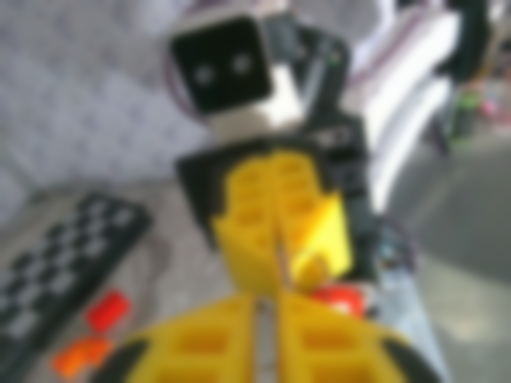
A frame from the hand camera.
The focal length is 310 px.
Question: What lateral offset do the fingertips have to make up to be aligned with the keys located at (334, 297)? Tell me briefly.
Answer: 1 inch to the right.

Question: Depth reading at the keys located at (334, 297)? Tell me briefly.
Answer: 4 inches, roughly.

